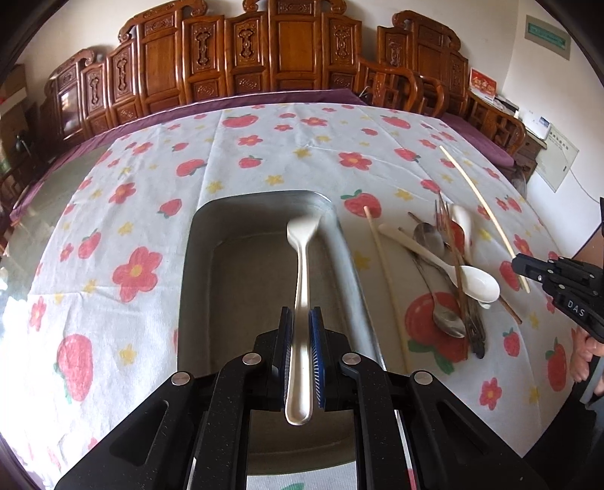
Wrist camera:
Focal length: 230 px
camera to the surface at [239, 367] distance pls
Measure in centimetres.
6.9 centimetres
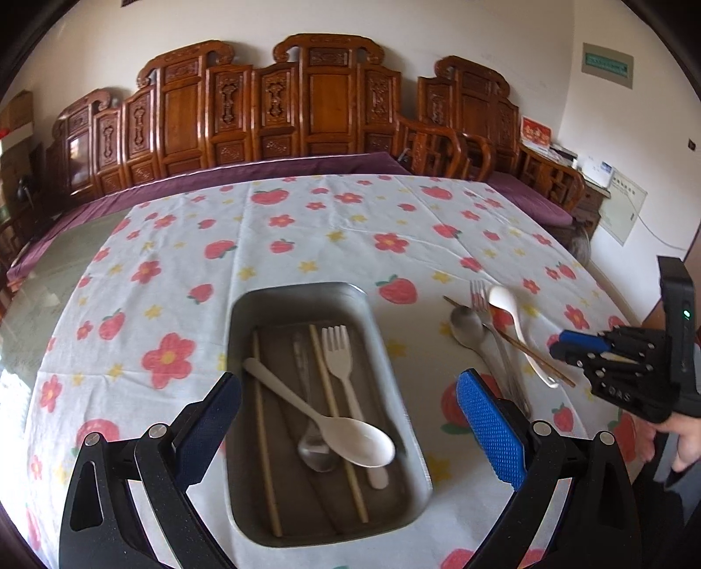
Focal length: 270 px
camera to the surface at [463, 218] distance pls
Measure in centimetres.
50.2 centimetres
